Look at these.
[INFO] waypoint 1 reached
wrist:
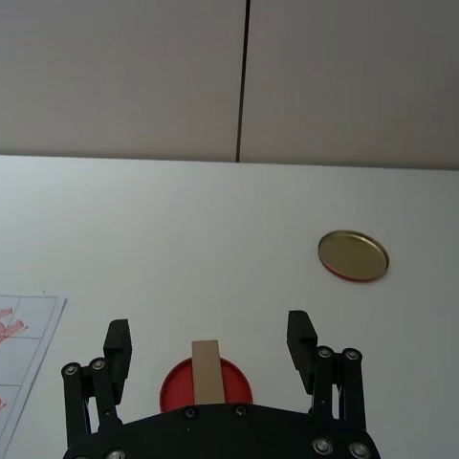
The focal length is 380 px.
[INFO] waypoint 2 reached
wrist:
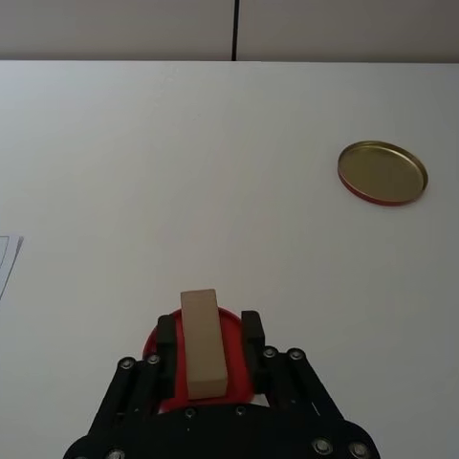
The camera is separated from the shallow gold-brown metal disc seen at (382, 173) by 27.3 centimeters.
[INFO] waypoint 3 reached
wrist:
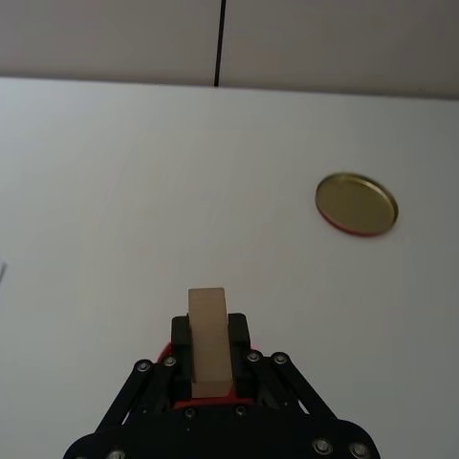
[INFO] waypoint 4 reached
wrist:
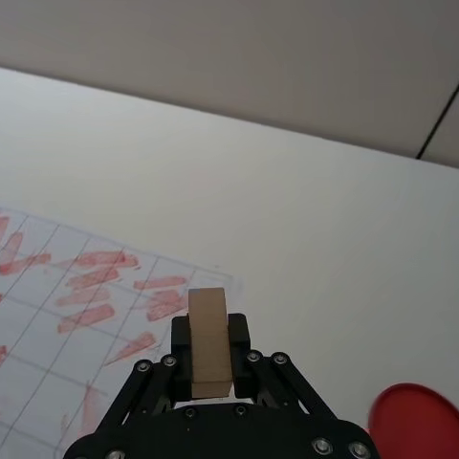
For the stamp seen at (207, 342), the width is 1.6 centimeters.
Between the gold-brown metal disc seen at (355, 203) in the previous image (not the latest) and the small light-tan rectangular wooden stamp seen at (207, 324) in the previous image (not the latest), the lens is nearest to the small light-tan rectangular wooden stamp.
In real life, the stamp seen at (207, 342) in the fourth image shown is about 4.6 centimeters long.
